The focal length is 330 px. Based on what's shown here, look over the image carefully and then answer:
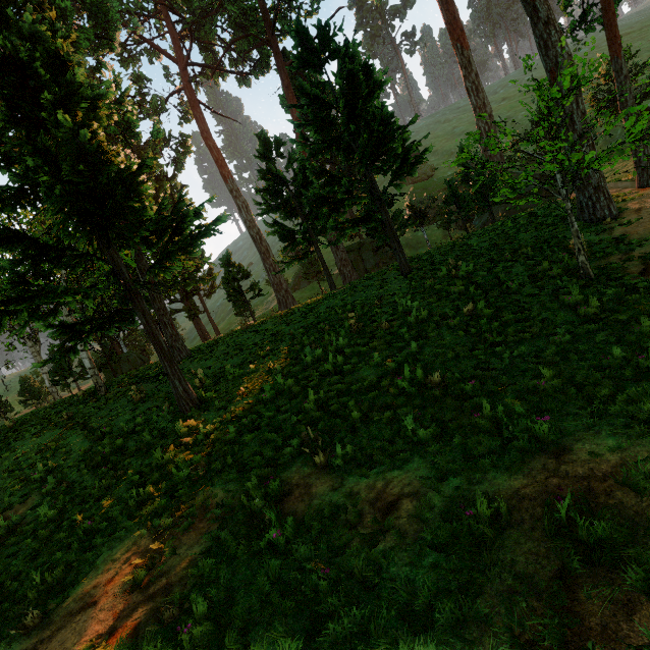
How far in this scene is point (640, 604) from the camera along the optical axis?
2.46 meters

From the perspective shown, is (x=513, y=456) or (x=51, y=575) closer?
(x=513, y=456)

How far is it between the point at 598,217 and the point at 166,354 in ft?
56.1

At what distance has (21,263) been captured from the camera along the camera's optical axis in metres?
10.1

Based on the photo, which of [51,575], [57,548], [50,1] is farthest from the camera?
[50,1]

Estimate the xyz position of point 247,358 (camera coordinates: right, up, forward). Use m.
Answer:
(-3.45, -1.46, 14.42)

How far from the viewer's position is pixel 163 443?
372 inches

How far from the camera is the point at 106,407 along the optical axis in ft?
46.1

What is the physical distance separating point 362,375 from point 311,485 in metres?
3.49

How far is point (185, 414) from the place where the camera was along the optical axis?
35.3 feet

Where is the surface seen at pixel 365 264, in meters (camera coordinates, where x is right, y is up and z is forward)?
(3.84, 5.79, 31.06)

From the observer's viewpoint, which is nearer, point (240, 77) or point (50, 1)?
point (50, 1)

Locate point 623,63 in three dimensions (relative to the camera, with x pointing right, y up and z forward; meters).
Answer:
(13.78, 12.09, 15.07)

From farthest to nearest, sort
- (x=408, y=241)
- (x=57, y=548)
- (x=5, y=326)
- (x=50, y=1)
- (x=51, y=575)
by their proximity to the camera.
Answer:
(x=408, y=241) > (x=50, y=1) > (x=5, y=326) > (x=57, y=548) > (x=51, y=575)

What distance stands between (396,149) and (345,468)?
12397 millimetres

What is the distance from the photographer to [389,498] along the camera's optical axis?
472 centimetres

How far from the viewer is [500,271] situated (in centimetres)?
1157

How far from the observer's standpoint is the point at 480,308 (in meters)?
9.20

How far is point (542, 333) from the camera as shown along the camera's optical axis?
755 cm

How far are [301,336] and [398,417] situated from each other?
7869mm

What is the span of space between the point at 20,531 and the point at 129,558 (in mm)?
4887

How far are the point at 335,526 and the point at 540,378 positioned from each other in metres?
4.44

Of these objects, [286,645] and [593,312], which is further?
[593,312]
